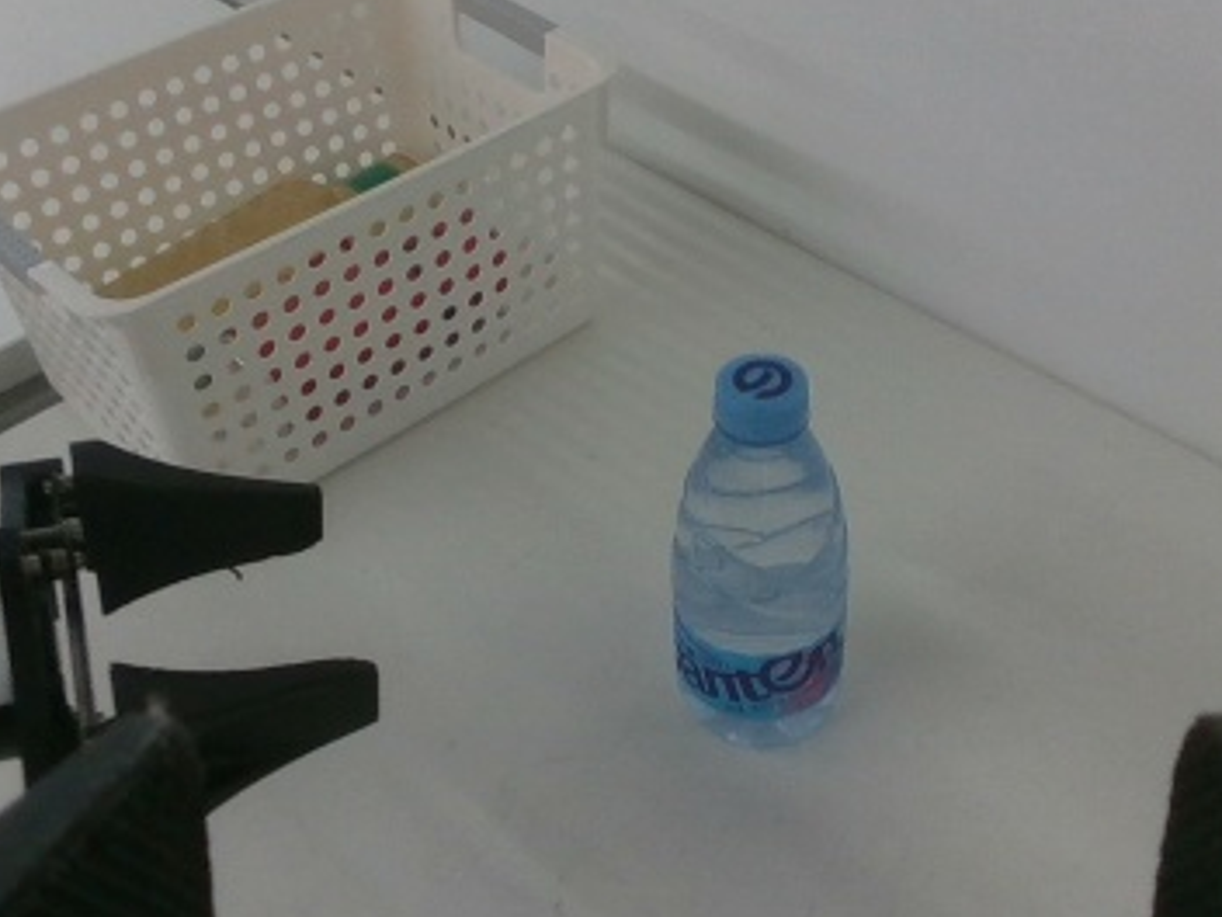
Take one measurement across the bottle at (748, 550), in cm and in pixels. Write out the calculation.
Real span ≈ 5.9 cm
Opposite edges: (675, 550), (845, 550)
Span in the image = 845 - 675 = 170 px
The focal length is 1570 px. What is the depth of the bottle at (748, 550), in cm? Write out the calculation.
Distance = focal length · real span / span in the image = 1570 · 5.9 / 170 = 54.5 cm
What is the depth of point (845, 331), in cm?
79.8
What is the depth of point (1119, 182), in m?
0.682
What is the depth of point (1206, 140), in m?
0.640
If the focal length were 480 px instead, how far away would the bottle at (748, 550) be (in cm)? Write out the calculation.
Distance = focal length · real span / span in the image = 480 · 5.9 / 170 = 16.7 cm
